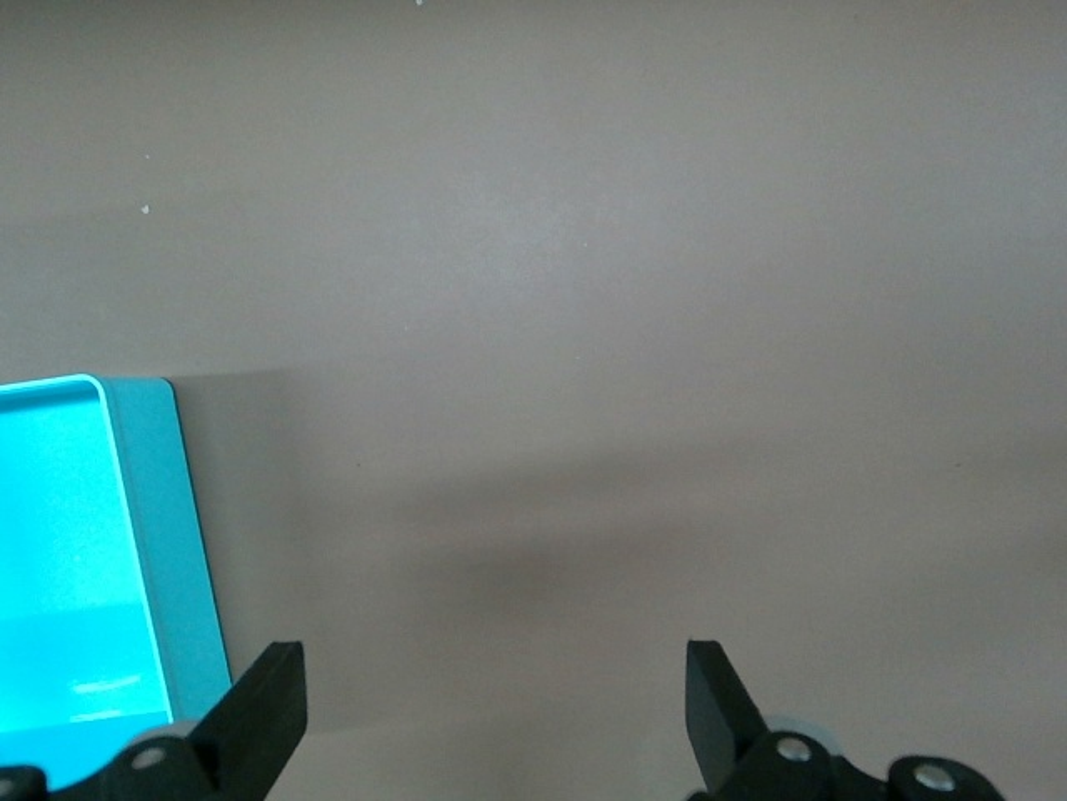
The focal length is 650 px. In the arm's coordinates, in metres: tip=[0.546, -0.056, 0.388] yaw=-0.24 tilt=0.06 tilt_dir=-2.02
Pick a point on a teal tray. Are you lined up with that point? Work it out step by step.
Teal tray: at (159, 503)
Going straight down, the gripper lands at: (532, 412)
Offset right in the image ≈ -0.291 m
Offset up in the image ≈ -0.056 m
Image right, in the arm's axes = (cos(yaw), sin(yaw)) = (cos(-0.24), sin(-0.24)) = (0.971, -0.238)
Image up, in the arm's axes = (-sin(yaw), cos(yaw)) = (0.238, 0.971)
Move = offset right * image right + offset up * image up = -0.291 * (0.971, -0.238) + (-0.056) * (0.238, 0.971) = (-0.296, 0.015) m
Goal = tip + move = (0.546, -0.056) + (-0.296, 0.015) = (0.250, -0.041) m
Distance to move = sqrt((-0.296)^2 + 0.015^2) = 0.296 m
Lined up (within 0.02 m)? 0.296 >= 0.02, so no
